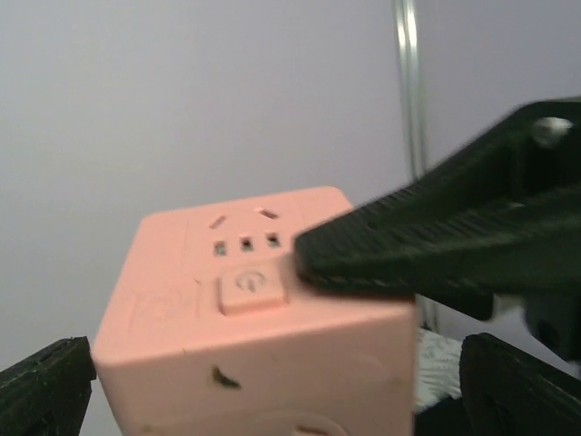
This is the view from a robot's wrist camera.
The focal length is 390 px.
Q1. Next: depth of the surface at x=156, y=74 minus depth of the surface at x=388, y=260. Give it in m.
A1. 0.448 metres

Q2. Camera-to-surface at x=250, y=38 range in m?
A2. 0.586 metres

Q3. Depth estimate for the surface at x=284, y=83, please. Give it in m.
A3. 0.629 metres

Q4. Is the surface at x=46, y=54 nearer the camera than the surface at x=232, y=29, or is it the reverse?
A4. the surface at x=46, y=54

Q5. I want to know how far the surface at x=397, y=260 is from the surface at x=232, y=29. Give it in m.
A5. 0.586 metres

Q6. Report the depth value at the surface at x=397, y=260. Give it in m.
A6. 0.066 metres

